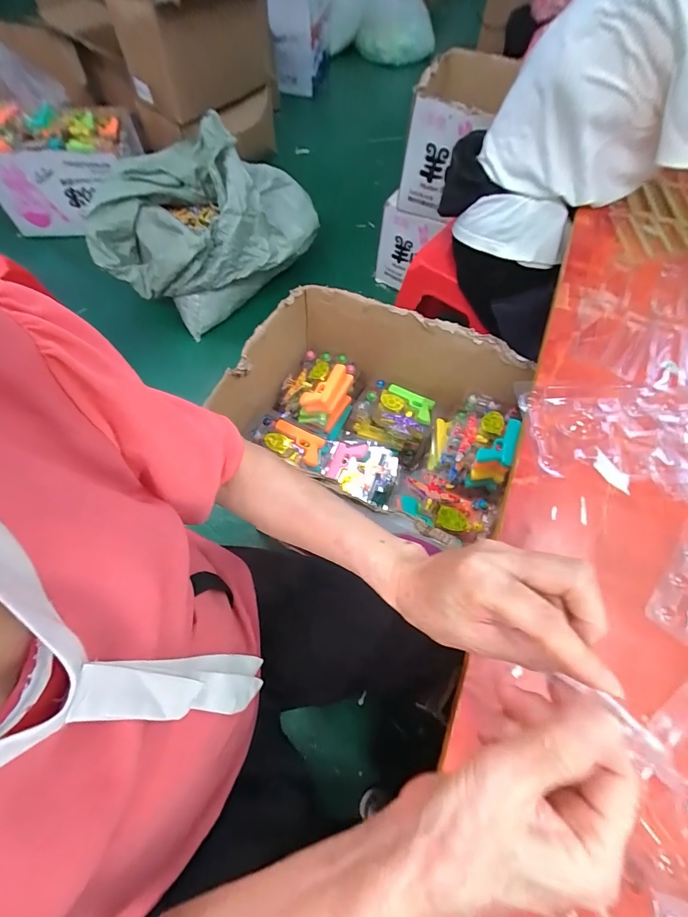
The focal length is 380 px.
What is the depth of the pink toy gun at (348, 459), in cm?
76.6
